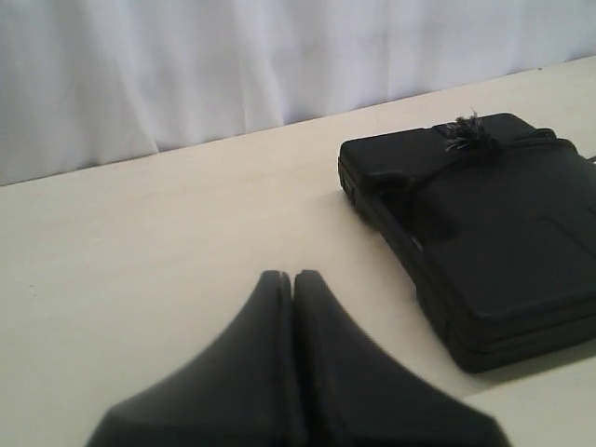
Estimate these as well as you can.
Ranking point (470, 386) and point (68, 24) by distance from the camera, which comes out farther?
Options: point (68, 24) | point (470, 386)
point (68, 24)
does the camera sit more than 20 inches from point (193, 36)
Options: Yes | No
Yes
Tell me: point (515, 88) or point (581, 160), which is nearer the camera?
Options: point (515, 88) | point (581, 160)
point (581, 160)
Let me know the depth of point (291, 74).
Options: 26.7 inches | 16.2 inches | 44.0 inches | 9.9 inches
26.7 inches
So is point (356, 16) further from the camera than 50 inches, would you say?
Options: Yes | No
No
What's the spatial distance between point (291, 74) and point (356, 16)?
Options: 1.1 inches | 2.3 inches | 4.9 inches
4.9 inches
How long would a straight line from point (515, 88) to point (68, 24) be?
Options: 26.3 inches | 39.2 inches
26.3 inches
